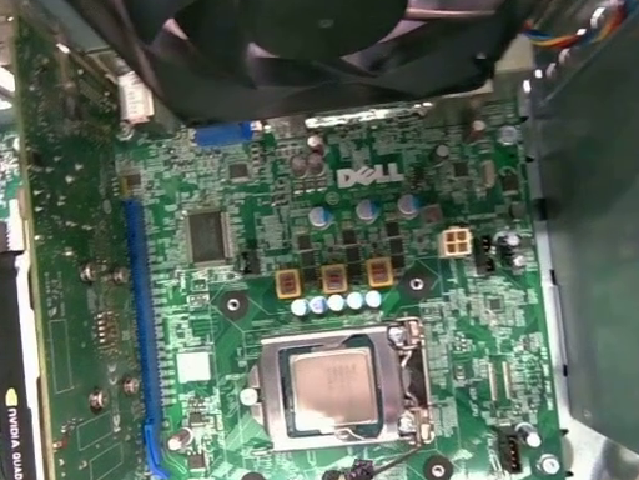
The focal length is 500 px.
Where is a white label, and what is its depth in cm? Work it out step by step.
Location: (348, 178)
Edge pixels: (338, 179), (398, 172)
Size in pixels = √((398 − 338)² + (179 − 172)²) = 60 px
True size ≈ 2.5 cm
Distance = focal length × true size ÷ size in pixels = 500 × 2.5 ÷ 60 = 20.8 cm
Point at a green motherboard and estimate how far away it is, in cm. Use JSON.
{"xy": [298, 244], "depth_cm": 20.4}
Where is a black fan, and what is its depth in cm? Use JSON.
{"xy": [227, 48], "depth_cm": 12.9}
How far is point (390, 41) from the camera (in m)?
0.145
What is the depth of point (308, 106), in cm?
15.4
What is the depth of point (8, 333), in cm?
13.7
